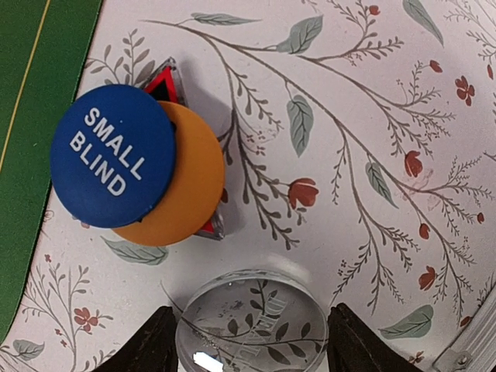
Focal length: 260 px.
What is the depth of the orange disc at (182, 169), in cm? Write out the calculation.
Physical span ≈ 4.4 cm
Edges: (155, 245), (201, 119)
Span in pixels = √((201 − 155)² + (245 − 119)²) = 134 px
Depth = focal length × physical span ÷ span in pixels = 260 × 4.4 ÷ 134 = 8.5 cm
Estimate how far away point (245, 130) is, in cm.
9.6
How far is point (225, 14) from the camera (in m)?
0.096
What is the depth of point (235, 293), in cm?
9.6
